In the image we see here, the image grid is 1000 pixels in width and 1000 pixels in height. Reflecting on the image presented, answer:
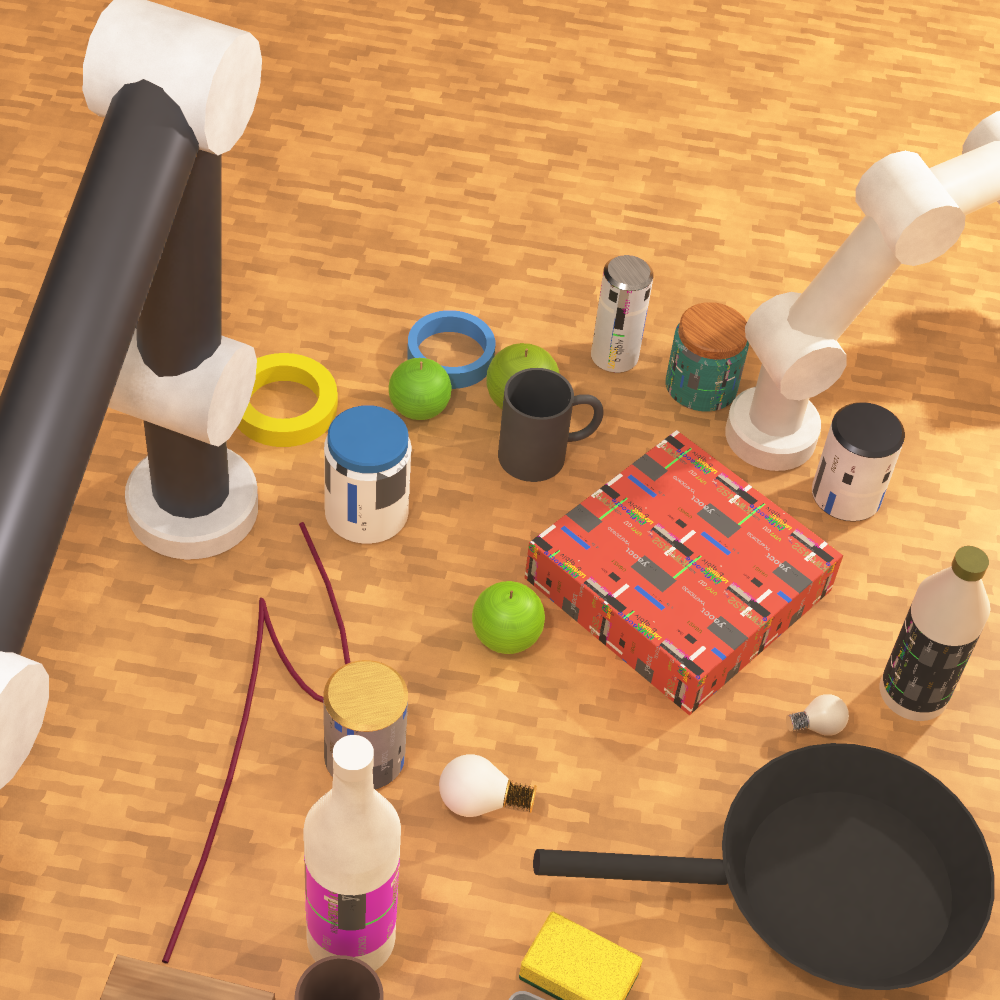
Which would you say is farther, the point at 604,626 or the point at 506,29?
the point at 506,29

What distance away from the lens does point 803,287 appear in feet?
6.991

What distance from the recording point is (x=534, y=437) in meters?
1.864

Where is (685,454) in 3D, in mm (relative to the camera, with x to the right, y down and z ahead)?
(189, -46, 1877)

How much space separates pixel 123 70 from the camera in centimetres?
144.0

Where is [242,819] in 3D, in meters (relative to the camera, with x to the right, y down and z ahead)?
(-0.230, 0.286, 1.647)

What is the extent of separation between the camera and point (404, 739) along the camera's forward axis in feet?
5.417

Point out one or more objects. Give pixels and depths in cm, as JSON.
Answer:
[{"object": "can", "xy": [857, 461], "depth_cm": 183.8}, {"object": "bulb", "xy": [821, 716], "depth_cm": 172.0}]

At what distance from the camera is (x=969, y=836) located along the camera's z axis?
1.645m

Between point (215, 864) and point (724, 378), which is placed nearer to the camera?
point (215, 864)

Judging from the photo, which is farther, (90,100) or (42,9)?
(42,9)

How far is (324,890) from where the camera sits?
1.449m

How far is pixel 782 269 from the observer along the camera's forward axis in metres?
2.148

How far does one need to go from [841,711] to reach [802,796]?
8.9 cm

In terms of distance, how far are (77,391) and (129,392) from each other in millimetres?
326

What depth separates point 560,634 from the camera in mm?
1798

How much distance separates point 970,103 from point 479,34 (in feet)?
2.095

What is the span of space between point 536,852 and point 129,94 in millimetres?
707
